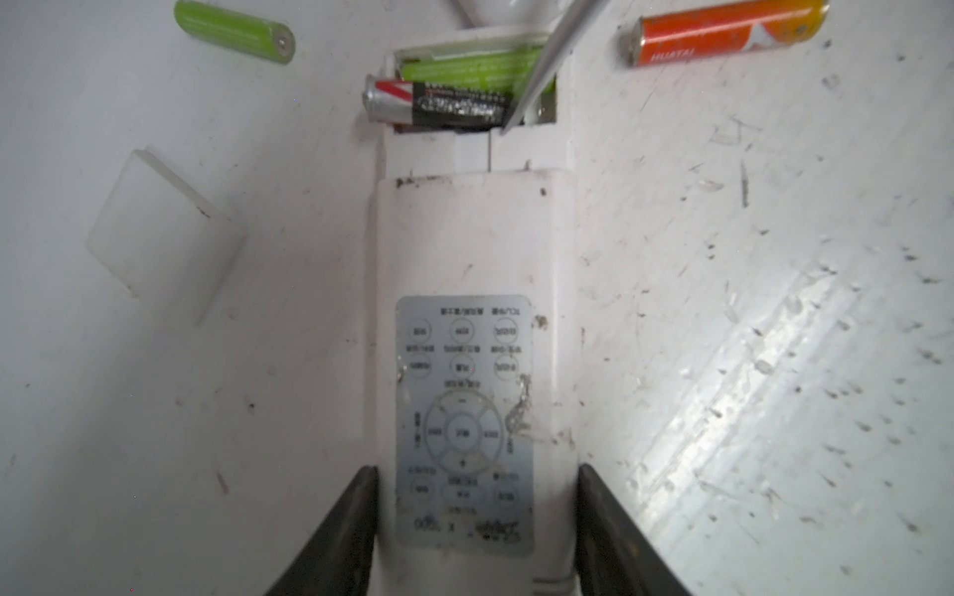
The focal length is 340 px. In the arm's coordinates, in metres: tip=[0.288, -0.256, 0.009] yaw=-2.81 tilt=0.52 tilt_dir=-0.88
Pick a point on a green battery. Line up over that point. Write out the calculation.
Green battery: pixel (465, 70)
Spot straight below the gripper: (472, 484)
Error right in the image ≈ 0.000 m
Error up in the image ≈ 0.107 m
Image right, in the arm's axes = (cos(yaw), sin(yaw)) = (cos(-2.81), sin(-2.81)) = (-0.946, -0.326)
Image up, in the arm's axes = (-sin(yaw), cos(yaw)) = (0.326, -0.946)
Move = error right × image right + error up × image up = 0.000 × (-0.946, -0.326) + 0.107 × (0.326, -0.946) = (0.035, -0.101) m
Target = tip + move = (0.288, -0.256) + (0.035, -0.101) = (0.323, -0.357) m
Length of the move = √(0.035² + (-0.101)²) = 0.107 m
Lined up to begin with (within 0.02 m)? 0.107 ≥ 0.02, so no
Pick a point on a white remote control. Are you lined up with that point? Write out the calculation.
White remote control: pixel (472, 242)
Spot straight below the gripper: (472, 484)
Error right in the image ≈ 0.003 m
Error up in the image ≈ 0.061 m
Image right, in the arm's axes = (cos(yaw), sin(yaw)) = (cos(-2.81), sin(-2.81)) = (-0.946, -0.326)
Image up, in the arm's axes = (-sin(yaw), cos(yaw)) = (0.326, -0.946)
Move = error right × image right + error up × image up = 0.003 × (-0.946, -0.326) + 0.061 × (0.326, -0.946) = (0.017, -0.059) m
Target = tip + move = (0.288, -0.256) + (0.017, -0.059) = (0.305, -0.315) m
Length of the move = √(0.017² + (-0.059)²) = 0.061 m
Lined up (within 0.02 m)? 0.061 ≥ 0.02, so no
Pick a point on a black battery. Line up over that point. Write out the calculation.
Black battery: pixel (438, 103)
Spot straight below the gripper: (472, 484)
Error right in the image ≈ -0.005 m
Error up in the image ≈ 0.095 m
Image right, in the arm's axes = (cos(yaw), sin(yaw)) = (cos(-2.81), sin(-2.81)) = (-0.946, -0.326)
Image up, in the arm's axes = (-sin(yaw), cos(yaw)) = (0.326, -0.946)
Move = error right × image right + error up × image up = -0.005 × (-0.946, -0.326) + 0.095 × (0.326, -0.946) = (0.036, -0.088) m
Target = tip + move = (0.288, -0.256) + (0.036, -0.088) = (0.324, -0.344) m
Length of the move = √(0.036² + (-0.088)²) = 0.095 m
Lined up to begin with (within 0.02 m)? 0.095 ≥ 0.02, so no
